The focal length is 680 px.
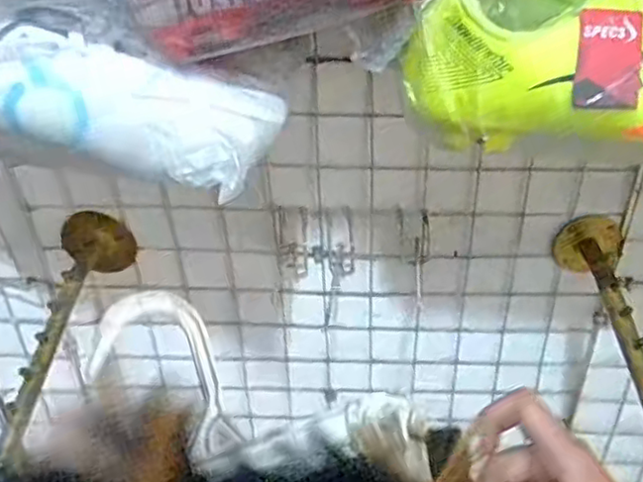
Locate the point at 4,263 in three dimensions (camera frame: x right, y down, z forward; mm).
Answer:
(-324, 23, 724)

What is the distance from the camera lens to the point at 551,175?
0.626 metres

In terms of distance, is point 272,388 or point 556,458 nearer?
point 556,458

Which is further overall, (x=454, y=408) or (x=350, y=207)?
(x=454, y=408)

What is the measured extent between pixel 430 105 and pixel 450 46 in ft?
0.128

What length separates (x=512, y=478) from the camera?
1.209ft

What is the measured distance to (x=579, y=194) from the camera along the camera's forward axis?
0.638 metres

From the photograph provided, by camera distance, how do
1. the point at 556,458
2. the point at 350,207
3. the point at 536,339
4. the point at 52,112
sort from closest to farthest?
the point at 556,458 < the point at 52,112 < the point at 350,207 < the point at 536,339

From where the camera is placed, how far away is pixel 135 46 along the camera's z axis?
42.5 centimetres

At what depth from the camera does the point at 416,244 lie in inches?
26.82

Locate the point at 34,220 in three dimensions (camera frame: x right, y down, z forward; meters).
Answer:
(-0.288, -0.021, 0.708)

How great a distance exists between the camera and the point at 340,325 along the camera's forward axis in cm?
76.1

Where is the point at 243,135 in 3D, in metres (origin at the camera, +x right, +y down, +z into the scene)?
(-0.047, -0.065, 0.419)

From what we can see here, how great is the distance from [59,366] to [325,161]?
427 millimetres

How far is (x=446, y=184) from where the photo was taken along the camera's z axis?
0.641m

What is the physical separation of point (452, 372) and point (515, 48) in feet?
1.688

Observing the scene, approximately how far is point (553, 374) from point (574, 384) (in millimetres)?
33

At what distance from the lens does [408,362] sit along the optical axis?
787 millimetres

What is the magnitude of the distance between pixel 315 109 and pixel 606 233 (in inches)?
12.47

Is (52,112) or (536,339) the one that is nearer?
(52,112)

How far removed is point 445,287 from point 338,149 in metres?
0.199

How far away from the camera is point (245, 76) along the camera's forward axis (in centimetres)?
46.2

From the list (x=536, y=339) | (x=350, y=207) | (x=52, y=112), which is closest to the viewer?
(x=52, y=112)
